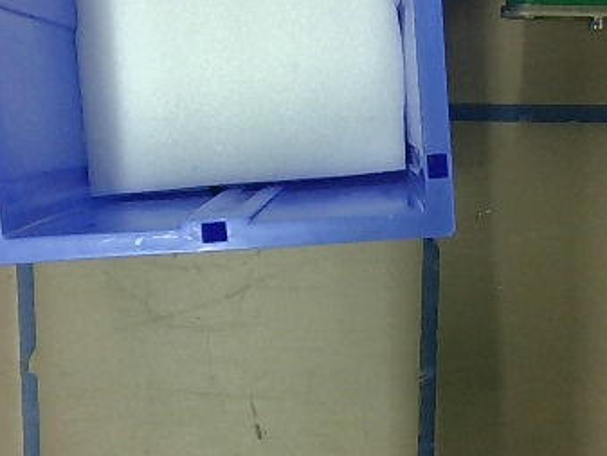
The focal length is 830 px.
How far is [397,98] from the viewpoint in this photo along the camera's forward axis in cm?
44.3

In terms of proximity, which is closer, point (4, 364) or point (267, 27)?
point (267, 27)

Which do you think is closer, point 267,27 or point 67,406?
point 267,27

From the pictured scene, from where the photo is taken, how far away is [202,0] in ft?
1.449

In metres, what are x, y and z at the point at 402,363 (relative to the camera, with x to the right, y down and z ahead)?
(0.060, 0.082, 0.501)

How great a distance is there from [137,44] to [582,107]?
0.816ft

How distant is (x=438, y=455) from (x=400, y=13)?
26.5 cm

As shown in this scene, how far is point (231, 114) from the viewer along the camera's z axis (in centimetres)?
44.9

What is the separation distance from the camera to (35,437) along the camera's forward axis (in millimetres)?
532

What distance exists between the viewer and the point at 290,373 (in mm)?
509

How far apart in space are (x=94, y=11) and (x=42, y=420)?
0.253 m

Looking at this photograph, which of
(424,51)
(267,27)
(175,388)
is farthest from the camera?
(175,388)

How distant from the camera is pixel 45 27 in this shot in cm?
41.8

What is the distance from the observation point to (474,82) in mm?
471

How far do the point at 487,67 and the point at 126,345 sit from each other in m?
0.271

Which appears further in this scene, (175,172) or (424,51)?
(175,172)

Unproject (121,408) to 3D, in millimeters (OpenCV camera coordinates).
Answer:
(-112, 111, 524)

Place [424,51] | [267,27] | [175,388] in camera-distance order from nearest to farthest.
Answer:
1. [424,51]
2. [267,27]
3. [175,388]

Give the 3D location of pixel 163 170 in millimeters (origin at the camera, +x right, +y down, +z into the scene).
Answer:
(-75, -31, 456)

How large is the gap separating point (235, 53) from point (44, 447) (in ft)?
0.905

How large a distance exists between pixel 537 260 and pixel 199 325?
0.678 feet

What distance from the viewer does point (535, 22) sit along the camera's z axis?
46.2 cm

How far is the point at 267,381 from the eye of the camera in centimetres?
51.2
